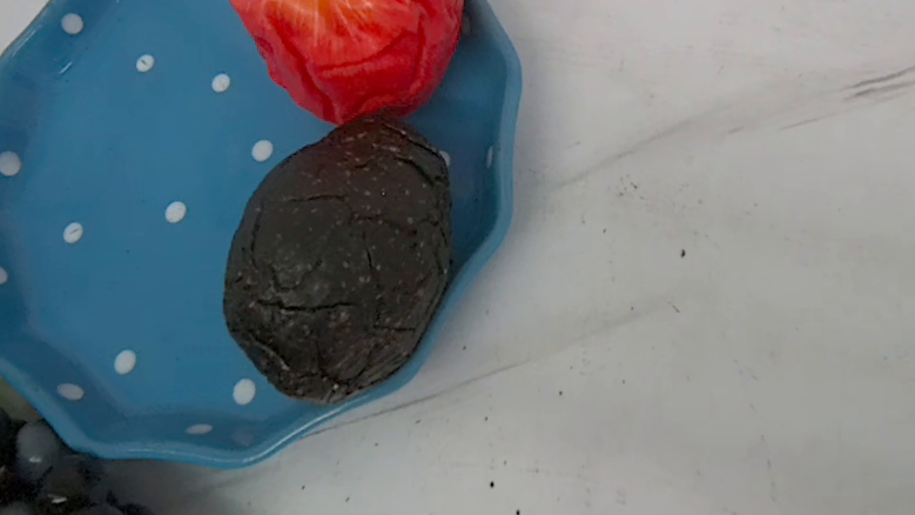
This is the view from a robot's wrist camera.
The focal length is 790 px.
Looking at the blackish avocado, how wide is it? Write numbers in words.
fifty-six millimetres
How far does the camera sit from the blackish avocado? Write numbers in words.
one hundred ninety-nine millimetres
